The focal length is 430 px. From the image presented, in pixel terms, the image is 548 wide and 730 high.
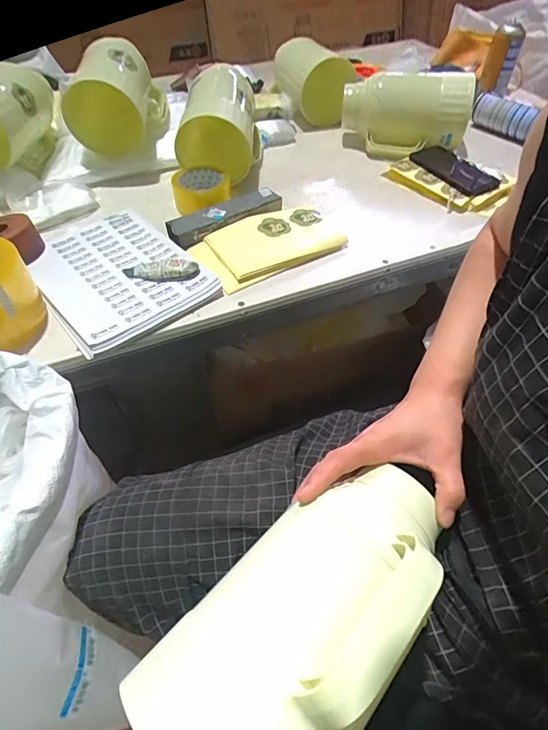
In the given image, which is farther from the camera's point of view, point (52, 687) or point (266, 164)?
point (266, 164)

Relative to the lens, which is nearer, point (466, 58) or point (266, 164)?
point (266, 164)

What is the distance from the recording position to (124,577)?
406mm

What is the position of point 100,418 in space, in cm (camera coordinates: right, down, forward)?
(-37.2, 11.5, 92.5)

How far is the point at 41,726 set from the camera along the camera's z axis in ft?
1.213

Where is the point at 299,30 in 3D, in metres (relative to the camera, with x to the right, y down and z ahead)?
(0.130, -1.714, 2.206)

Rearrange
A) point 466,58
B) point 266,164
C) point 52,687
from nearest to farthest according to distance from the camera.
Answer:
point 52,687 → point 266,164 → point 466,58

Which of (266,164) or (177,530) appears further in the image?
(266,164)

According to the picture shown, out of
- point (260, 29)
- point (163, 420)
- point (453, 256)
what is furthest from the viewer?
point (260, 29)

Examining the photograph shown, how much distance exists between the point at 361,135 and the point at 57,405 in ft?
2.542

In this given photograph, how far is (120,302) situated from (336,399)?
23.15 inches

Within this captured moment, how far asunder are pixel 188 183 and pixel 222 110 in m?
0.130

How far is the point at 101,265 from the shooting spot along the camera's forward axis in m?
0.660

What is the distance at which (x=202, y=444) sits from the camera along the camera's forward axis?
98.5 centimetres

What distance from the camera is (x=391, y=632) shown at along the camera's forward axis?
9.36 inches

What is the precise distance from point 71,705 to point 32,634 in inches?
3.16

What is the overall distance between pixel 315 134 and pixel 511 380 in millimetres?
882

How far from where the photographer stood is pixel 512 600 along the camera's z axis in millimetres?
315

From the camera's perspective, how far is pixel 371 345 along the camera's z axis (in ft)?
3.200

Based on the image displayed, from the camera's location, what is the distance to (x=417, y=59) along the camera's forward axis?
1.117 metres

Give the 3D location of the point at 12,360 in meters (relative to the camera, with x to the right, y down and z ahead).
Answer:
(-0.288, -0.005, 0.474)

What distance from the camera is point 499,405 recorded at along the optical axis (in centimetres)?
28.4

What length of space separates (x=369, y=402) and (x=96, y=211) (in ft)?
2.387
